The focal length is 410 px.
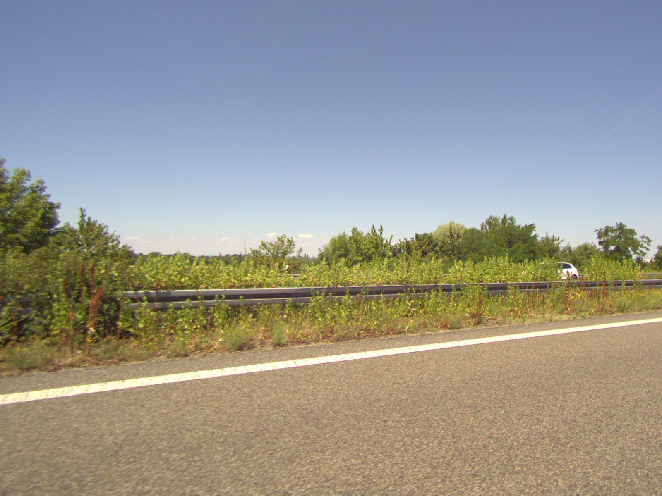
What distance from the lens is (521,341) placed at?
6805 mm

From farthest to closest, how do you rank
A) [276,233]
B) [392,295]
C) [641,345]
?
[276,233] > [392,295] > [641,345]

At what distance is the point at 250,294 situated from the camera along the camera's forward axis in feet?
25.5

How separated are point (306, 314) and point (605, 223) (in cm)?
6507

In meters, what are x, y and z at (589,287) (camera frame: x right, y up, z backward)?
(8.30, -1.22, -12.53)

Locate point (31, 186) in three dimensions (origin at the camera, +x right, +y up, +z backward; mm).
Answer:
(-19854, 3942, -28604)

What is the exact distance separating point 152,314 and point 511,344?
583 cm

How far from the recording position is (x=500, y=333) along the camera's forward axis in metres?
7.44

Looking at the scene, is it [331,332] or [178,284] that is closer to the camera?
[331,332]

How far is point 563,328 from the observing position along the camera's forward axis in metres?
8.01

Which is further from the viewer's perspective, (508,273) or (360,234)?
(360,234)

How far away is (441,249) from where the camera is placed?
4318cm

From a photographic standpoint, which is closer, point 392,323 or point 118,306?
point 118,306

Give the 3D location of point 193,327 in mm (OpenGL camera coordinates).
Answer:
(-2308, -1304, -7063)

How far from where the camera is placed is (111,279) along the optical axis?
6.90m

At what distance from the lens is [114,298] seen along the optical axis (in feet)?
22.1

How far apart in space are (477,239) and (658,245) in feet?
168

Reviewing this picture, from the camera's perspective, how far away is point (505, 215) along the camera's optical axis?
48493 millimetres

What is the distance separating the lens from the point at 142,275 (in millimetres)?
7081

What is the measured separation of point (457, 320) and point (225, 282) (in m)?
4.95

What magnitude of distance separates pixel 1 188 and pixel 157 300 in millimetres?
28916

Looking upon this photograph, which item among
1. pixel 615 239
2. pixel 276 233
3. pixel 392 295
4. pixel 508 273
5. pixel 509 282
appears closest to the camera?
pixel 392 295

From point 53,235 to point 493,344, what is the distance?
3053cm
